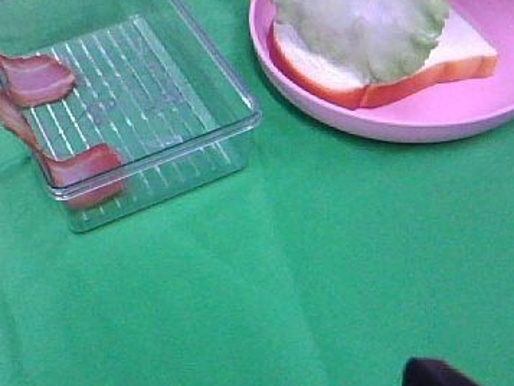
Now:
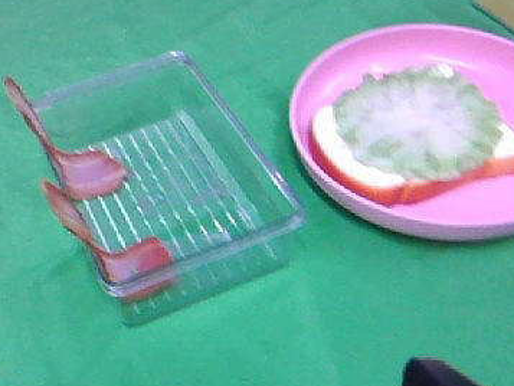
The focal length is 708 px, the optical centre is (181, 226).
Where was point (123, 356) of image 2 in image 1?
[71, 264]
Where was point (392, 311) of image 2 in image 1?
[349, 215]
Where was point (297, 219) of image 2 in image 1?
[253, 122]
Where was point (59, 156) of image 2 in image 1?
[4, 61]
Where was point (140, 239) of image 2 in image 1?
[89, 146]
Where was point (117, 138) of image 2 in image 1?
[66, 44]
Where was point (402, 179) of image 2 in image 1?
[362, 81]
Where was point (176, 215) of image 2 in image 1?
[128, 121]
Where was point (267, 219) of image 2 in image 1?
[222, 122]
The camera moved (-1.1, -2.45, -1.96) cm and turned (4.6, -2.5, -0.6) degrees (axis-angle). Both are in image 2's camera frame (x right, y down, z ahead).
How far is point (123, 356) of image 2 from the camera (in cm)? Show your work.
Same point in image 1: (71, 264)
Lens distortion: small
With the camera's turn undone = (71, 264) rotated by (-4.6, 2.5, 0.6) degrees = (101, 320)
Disparity in y = 320 - 356 = -36 px
Pixels from centre = 320 - 226 = 94 px
Depth = (focal length * move down - pixels from centre * move ahead) / disparity = (708 * (-2.45) - 94 * (-1.96)) / (-36) = (-1734.6 - (-184.24)) / (-36) = -1550.36 / (-36) = 43.1 cm
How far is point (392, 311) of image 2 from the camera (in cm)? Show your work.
Same point in image 1: (349, 215)
Lens distortion: small
With the camera's turn undone = (349, 215) rotated by (-4.6, 2.5, 0.6) degrees = (382, 274)
Disparity in y = 274 - 311 = -37 px
Pixels from centre = 274 - 226 = 48 px
Depth = (focal length * move down - pixels from centre * move ahead) / disparity = (708 * (-2.45) - 48 * (-1.96)) / (-37) = (-1734.6 - (-94.08)) / (-37) = -1640.52 / (-37) = 44.3 cm
